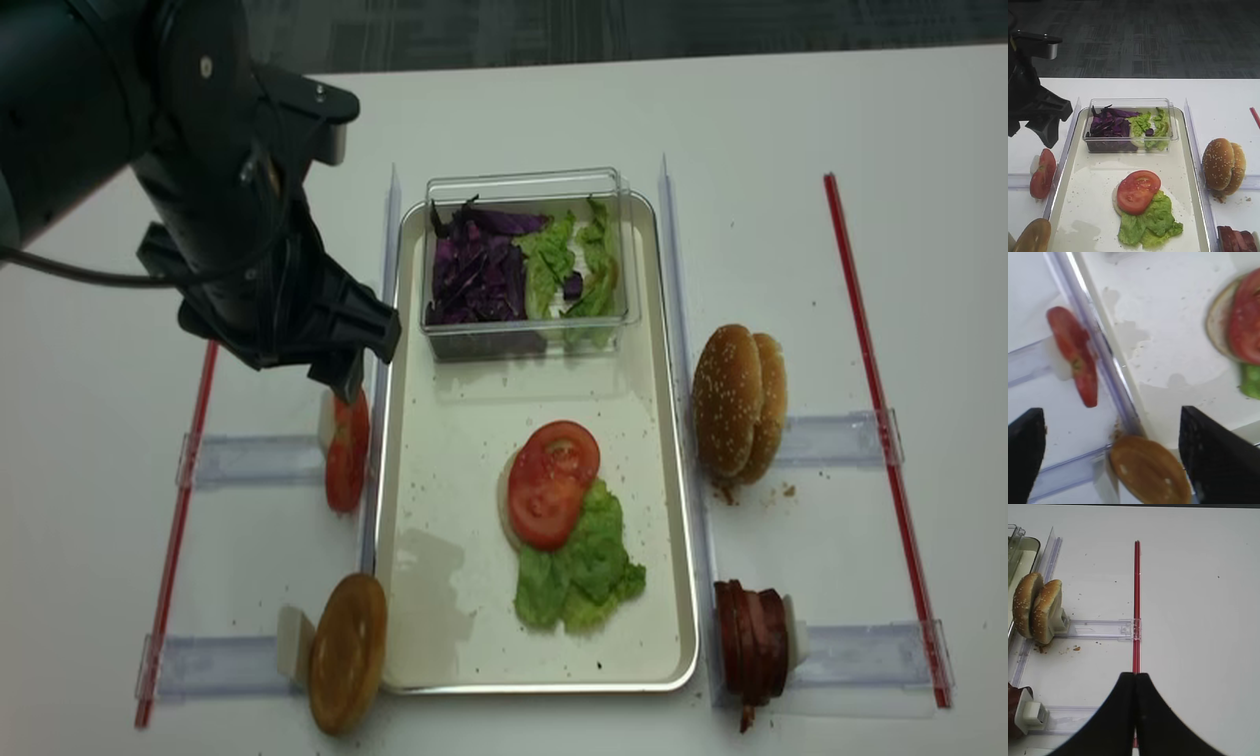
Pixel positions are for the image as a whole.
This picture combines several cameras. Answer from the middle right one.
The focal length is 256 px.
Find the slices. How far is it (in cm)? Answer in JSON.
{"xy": [1074, 357], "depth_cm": 21.0}
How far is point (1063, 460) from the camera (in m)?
0.298
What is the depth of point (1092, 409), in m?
0.282
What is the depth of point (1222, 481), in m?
0.080
